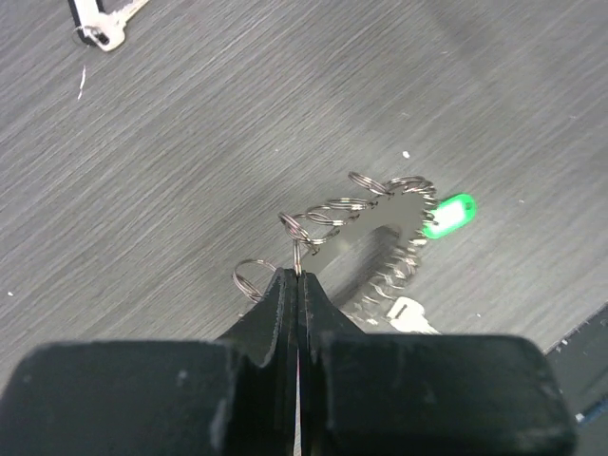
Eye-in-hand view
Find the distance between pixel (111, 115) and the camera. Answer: It's 0.27 metres away.
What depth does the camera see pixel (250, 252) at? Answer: Pixel (250, 252) sits about 0.27 metres away.
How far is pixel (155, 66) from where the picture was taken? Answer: 0.27 metres, roughly.
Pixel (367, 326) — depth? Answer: I'd estimate 0.28 metres.
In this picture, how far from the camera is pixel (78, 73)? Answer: The depth is 0.26 metres.
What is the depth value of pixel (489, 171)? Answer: Close to 0.28 metres.
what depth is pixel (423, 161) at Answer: I'd estimate 0.28 metres.
